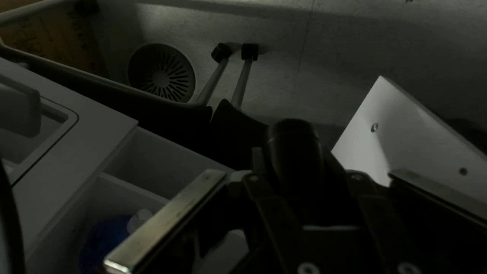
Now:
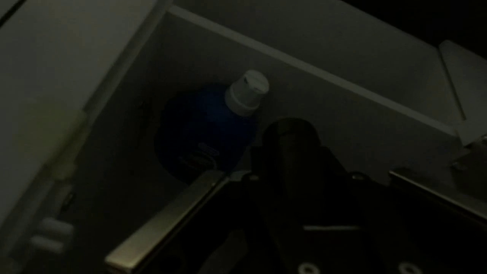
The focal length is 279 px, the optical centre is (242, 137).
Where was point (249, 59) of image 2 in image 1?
[143, 203]
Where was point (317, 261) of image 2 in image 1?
on the gripper
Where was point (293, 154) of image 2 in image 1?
moved
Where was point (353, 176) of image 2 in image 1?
on the gripper
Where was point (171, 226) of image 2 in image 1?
on the gripper
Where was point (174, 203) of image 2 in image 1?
on the gripper
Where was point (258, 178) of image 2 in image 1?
on the gripper
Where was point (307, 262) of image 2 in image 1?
on the gripper
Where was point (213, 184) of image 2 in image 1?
on the gripper
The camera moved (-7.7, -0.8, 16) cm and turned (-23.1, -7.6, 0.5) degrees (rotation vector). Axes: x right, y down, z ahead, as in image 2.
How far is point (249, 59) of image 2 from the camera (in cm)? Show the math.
Match in image 1: (143, 203)
Lens distortion: small
Without the rotation = (143, 203) rotated by (23.1, 7.6, -0.5) degrees = (184, 89)
Shift in x = 184 - 249 = -65 px
Pixels from centre = 184 - 242 = -58 px
Depth = (focal length * move right - pixels from centre * move ahead) / shift = (279 * (-7.7) - (-58) * 16) / (-65) = (-2148.3 - (-928)) / (-65) = -1220.3 / (-65) = 18.8 cm
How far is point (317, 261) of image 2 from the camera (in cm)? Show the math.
Match in image 1: it moves with the camera, so can't triangulate
Depth: about 7.2 cm
